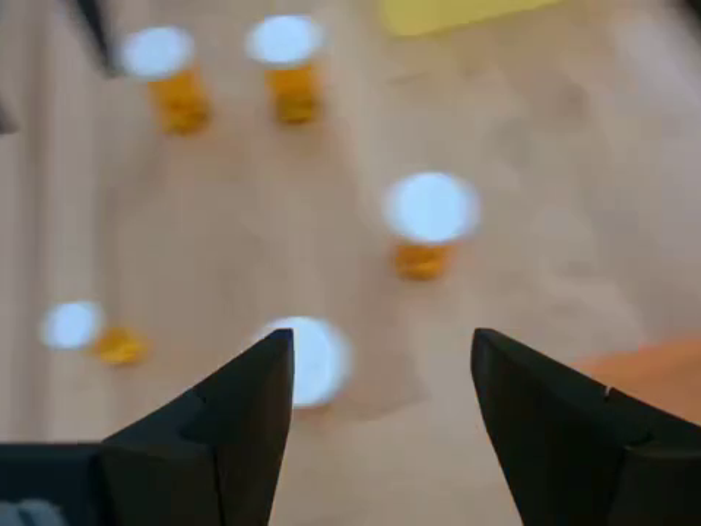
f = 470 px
pixel column 104, row 418 z-depth	28.6 cm
pixel column 565, row 301 depth	30.3 cm
closest to lens, pixel column 124, row 273 or pixel column 473, row 504	pixel column 473, row 504
